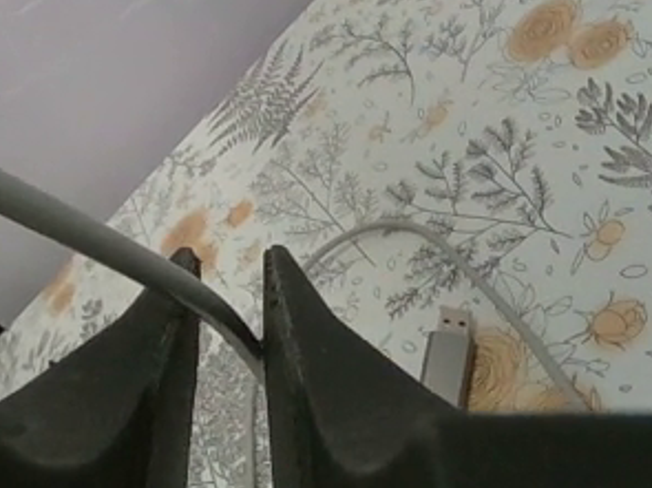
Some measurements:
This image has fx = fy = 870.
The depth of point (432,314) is 373 mm.
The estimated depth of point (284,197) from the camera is 508 mm.
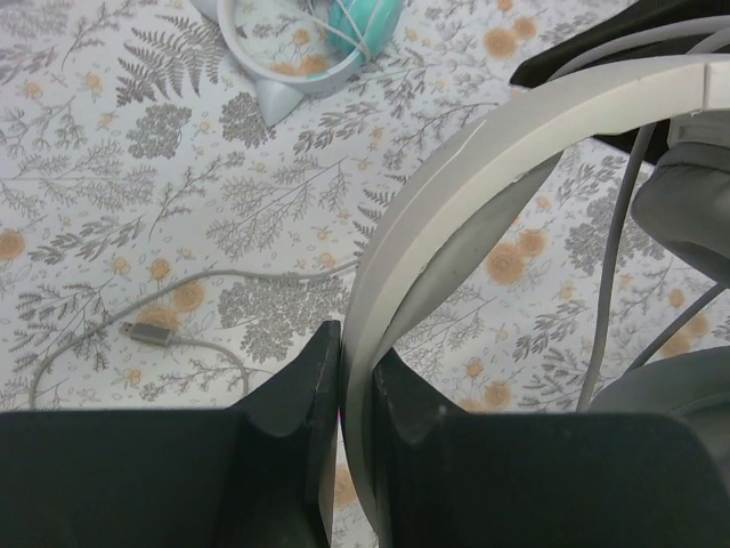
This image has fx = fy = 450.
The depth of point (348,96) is 493 mm.
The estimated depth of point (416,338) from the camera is 468 mm.
